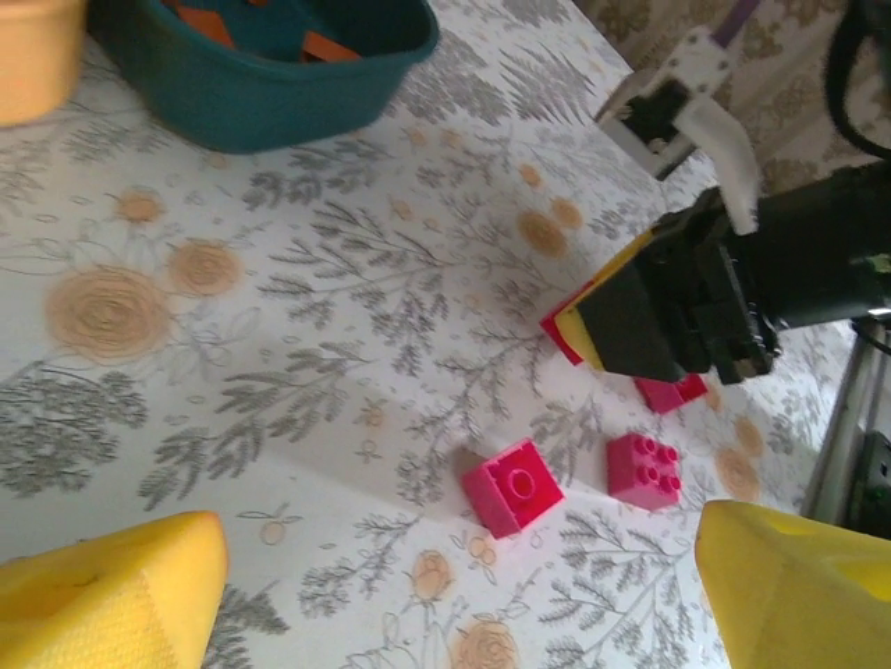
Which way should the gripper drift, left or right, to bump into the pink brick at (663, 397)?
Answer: right
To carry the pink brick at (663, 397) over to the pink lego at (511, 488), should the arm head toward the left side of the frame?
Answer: yes
